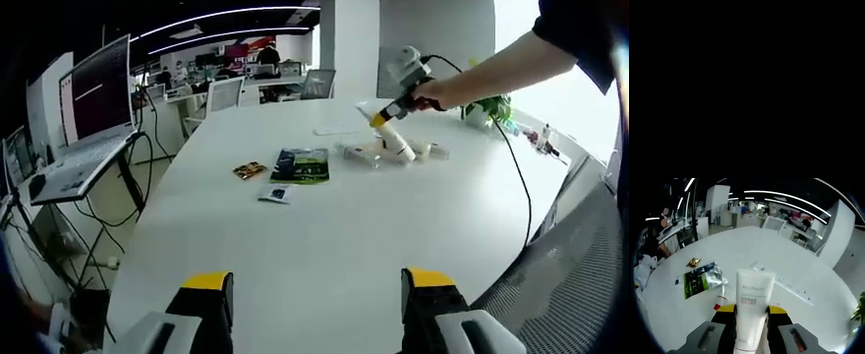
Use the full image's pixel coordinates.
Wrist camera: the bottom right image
Range to the long white strip at pixel (786, 282)?
Maybe 0.28 m.
Range to the white tube at pixel (751, 304)?
Maybe 0.10 m.
Range to the point at (776, 235)?
Maybe 0.70 m.
Range to the point at (741, 332)?
Maybe 0.10 m.
